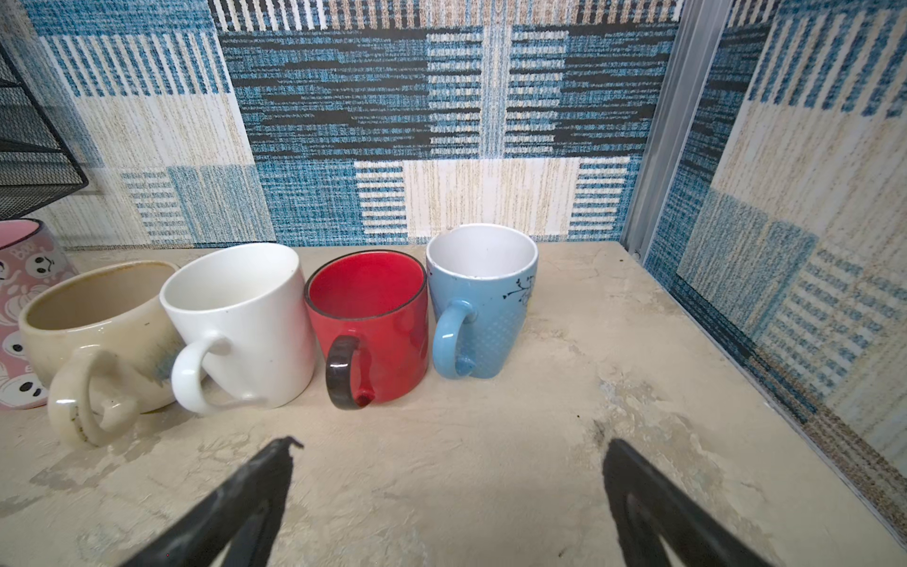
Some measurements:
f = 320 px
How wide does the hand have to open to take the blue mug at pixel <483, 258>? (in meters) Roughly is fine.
0.07 meters
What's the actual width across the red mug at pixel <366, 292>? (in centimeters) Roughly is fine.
7 centimeters
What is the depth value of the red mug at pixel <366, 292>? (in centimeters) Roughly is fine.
28 centimeters
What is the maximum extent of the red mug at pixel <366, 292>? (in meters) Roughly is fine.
0.11 meters
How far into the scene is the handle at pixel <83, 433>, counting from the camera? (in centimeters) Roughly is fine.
18 centimeters
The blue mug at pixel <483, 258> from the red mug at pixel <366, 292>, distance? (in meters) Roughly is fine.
0.11 meters
